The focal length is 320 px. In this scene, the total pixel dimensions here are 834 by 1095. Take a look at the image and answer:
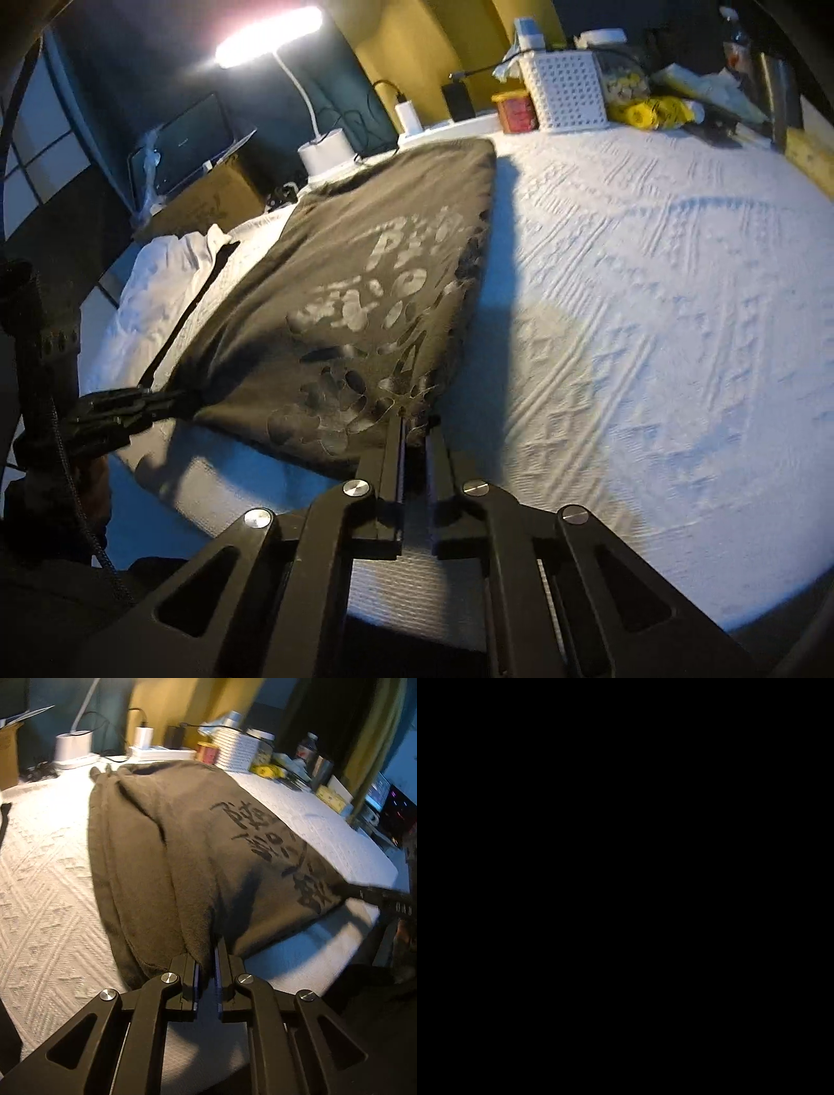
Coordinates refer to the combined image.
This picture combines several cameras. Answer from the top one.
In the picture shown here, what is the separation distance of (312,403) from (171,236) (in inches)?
21.25

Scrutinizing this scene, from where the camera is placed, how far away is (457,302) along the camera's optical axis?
0.523ft

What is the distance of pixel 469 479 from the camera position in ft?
0.261

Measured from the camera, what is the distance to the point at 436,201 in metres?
0.238

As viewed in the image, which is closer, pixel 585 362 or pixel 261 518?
pixel 261 518

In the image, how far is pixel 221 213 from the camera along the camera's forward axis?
48.9cm

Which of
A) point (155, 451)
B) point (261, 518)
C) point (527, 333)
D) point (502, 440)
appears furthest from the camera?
point (155, 451)

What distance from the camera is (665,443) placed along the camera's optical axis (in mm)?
94

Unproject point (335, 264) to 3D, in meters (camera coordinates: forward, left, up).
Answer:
(0.235, 0.058, 0.058)

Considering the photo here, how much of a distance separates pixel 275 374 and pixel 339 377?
4.8 centimetres

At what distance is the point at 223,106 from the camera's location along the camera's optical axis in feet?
1.330

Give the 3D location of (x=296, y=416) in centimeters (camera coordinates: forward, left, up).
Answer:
(15.9, 6.0, -3.9)

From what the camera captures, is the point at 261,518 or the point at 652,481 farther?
the point at 652,481

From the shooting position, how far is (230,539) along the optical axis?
0.053 meters

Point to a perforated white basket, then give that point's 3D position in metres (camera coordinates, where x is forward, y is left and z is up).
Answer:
[564,97], at (0.285, -0.194, 0.308)

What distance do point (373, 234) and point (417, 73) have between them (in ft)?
1.227

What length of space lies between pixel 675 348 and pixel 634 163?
0.748 feet

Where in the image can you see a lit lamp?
(270, 36)

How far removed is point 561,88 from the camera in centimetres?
27.7
